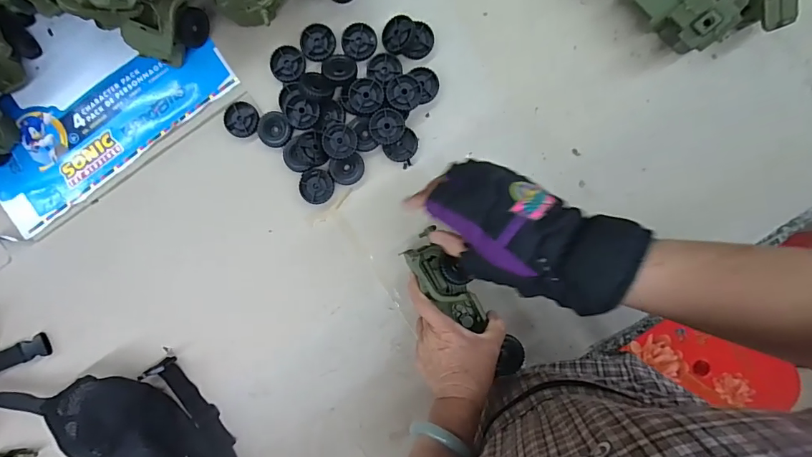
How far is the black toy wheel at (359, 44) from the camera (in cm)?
53.8
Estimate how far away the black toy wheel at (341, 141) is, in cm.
52.7
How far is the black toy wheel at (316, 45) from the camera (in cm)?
53.8
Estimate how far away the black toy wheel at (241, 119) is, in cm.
54.5
